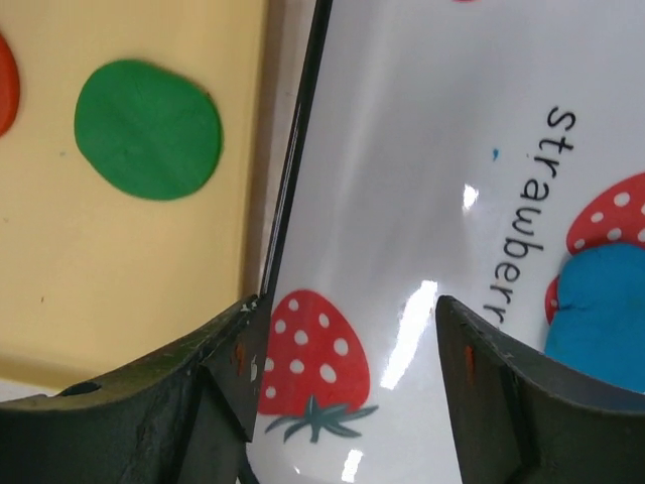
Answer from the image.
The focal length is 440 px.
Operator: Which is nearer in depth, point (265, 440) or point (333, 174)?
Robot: Point (333, 174)
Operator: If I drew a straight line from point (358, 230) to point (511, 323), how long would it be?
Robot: About 83 millimeters
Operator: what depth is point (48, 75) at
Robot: About 204 millimeters
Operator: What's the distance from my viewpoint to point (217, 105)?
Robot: About 193 millimeters
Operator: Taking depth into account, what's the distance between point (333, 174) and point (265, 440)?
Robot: About 146 millimeters
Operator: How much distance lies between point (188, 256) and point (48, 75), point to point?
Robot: About 100 millimeters
